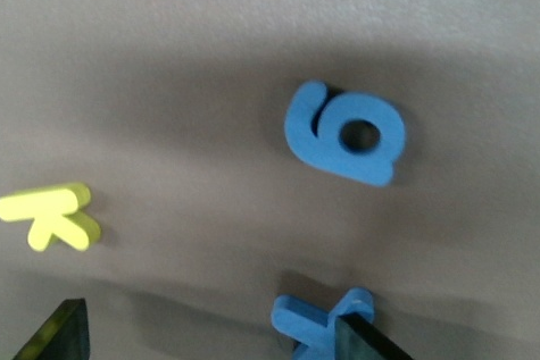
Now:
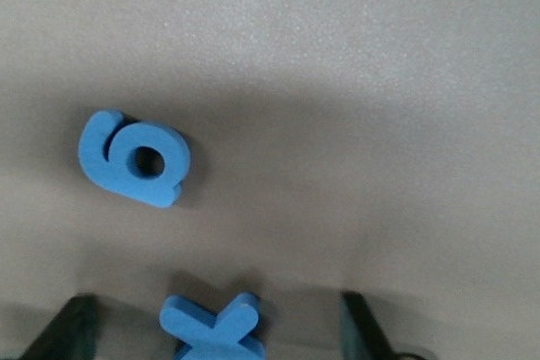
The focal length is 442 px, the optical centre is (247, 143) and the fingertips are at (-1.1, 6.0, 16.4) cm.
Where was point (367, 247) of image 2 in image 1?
out of view
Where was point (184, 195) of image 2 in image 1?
[399, 173]
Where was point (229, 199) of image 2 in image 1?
[448, 176]
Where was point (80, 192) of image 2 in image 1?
[280, 171]
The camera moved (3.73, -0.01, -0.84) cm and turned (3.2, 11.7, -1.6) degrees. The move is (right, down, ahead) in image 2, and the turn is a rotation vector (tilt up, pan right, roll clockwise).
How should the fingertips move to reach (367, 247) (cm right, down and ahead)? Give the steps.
Match in image 1: out of view, so can't triangulate
Depth ≈ 14.7 cm
Right of the camera = (x - centre x) · depth / focal length = (367 - 247) · 14.7 / 442 = 4.0 cm
Down from the camera = (y - centre y) · depth / focal length = (247 - 143) · 14.7 / 442 = 3.5 cm
Offset = (right, down, depth) - fingertips = (4.0, 3.5, 14.7) - (-1.1, 6.0, 16.4) = (5.1, -2.5, -1.7) cm
Would the fingertips close on that exact spot? no
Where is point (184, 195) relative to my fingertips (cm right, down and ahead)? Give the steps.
Match in image 1: (399, 173)
Lens distortion: small
Without the rotation = (399, 173) rotated by (-3.2, -11.7, 1.6) degrees = (303, 199)
Parallax in x = 303 - 184 = 119 px
Pixels from centre = 303 - 247 = 56 px
Depth = (focal length · move right - pixels from centre · move ahead) / parallax = (442 · 3.73 - 56 · (-0.84)) / 119 = (1648.66 - (-47.04)) / 119 = 1695.7 / 119 = 14.2 cm
Right of the camera = (x - centre x) · depth / focal length = (184 - 247) · 14.2 / 442 = -2.0 cm
Down from the camera = (y - centre y) · depth / focal length = (195 - 143) · 14.2 / 442 = 1.7 cm
Offset = (right, down, depth) - fingertips = (-2.0, 1.7, 14.2) - (-1.1, 6.0, 16.4) = (-0.9, -4.3, -2.2) cm
Would the fingertips close on that exact spot? no
